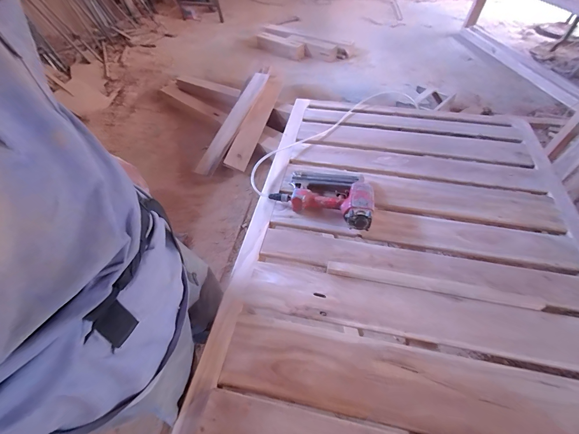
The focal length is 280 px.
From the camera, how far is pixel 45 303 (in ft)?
0.72

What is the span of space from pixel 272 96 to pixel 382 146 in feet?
4.02

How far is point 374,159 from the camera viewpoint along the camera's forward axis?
1.06 meters

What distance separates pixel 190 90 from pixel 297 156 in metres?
1.73

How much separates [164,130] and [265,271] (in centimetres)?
205.9

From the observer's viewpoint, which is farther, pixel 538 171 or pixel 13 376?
pixel 538 171

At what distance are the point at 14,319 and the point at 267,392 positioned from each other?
0.51m

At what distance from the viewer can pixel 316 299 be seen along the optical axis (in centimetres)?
71.4

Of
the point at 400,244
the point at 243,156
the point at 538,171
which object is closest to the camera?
the point at 400,244

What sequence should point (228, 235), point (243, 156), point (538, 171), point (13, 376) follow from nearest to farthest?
point (13, 376) < point (538, 171) < point (228, 235) < point (243, 156)

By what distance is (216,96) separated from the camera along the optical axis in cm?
225.1

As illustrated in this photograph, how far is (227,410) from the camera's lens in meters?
0.56

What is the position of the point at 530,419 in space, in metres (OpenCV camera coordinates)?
(0.475, 0.399, 0.558)

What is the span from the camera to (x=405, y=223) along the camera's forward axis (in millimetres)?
866

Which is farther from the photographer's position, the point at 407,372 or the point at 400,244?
the point at 400,244

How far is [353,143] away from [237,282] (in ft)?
2.39

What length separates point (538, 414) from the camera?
564 millimetres

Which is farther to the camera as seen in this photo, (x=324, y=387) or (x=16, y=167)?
(x=324, y=387)

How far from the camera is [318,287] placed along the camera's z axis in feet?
2.42

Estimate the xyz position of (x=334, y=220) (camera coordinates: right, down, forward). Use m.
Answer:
(0.139, 0.011, 0.875)

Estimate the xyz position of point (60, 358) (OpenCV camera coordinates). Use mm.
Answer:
(-208, 128, 257)

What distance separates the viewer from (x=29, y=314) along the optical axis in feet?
0.69

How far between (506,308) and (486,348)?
127mm
